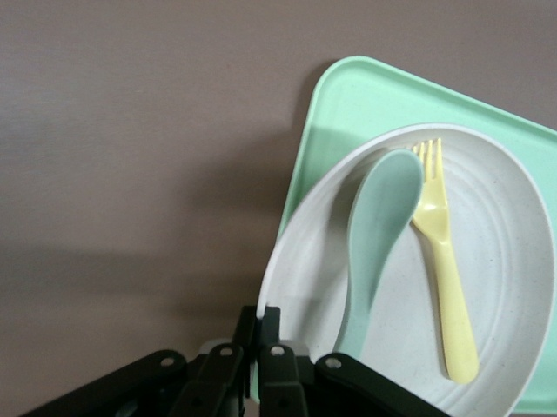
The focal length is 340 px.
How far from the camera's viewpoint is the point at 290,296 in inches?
6.87

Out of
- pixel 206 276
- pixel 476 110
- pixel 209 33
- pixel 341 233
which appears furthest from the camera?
pixel 476 110

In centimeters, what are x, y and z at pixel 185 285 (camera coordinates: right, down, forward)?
(-6.5, 5.0, 22.8)

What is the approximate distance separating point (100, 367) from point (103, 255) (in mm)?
76

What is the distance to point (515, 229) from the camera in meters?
0.213

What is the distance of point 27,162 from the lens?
19.1 centimetres

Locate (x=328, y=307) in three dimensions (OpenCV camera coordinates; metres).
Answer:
(0.026, 0.053, 0.187)

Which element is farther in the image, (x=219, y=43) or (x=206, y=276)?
(x=206, y=276)

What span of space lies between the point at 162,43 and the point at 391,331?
0.223m

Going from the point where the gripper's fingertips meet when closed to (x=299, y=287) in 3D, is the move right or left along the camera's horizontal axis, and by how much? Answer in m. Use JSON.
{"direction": "right", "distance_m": 0.020}

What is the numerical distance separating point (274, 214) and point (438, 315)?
0.414 feet

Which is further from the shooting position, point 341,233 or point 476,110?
point 476,110

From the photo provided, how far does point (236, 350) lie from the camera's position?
11.8cm

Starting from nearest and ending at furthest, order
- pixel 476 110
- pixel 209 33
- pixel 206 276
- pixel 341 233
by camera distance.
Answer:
pixel 341 233 → pixel 209 33 → pixel 206 276 → pixel 476 110

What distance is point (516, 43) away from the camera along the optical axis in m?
0.273

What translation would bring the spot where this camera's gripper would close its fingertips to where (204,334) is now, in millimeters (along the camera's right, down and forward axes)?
(-43, 24, 73)

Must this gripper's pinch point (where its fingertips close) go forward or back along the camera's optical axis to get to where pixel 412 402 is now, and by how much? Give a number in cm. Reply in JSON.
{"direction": "back", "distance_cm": 7.2}

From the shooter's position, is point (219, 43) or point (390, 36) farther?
point (390, 36)

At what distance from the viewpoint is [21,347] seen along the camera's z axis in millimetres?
206

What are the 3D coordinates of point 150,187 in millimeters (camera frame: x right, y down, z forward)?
(-83, -16, 212)

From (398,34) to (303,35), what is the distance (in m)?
0.073

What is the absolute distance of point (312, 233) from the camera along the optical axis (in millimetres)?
176

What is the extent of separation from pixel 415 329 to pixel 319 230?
0.097 meters

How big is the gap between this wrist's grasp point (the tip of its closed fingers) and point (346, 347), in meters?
0.047

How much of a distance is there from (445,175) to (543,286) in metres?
0.106

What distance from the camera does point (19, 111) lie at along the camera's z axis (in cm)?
18.7

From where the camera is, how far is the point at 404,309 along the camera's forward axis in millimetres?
207
